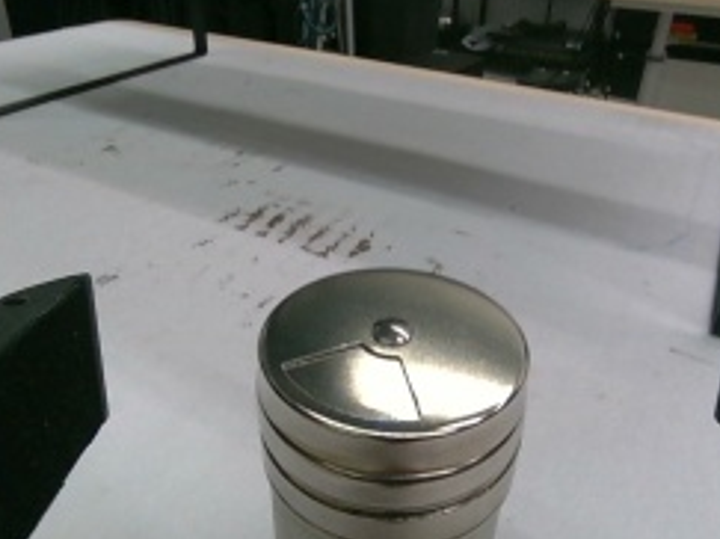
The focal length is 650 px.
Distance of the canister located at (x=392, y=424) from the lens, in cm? The camera is 8.3 cm from the canister located at (x=392, y=424).
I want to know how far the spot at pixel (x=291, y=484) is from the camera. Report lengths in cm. Roughly 9.3 cm.
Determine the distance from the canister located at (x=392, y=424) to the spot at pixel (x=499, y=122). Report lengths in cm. About 36.7 cm.
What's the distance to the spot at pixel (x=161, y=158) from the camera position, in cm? Looks like 35.6 cm.
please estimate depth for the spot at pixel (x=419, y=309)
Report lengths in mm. Somewhere near 103 mm.
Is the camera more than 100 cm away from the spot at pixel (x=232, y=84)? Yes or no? no
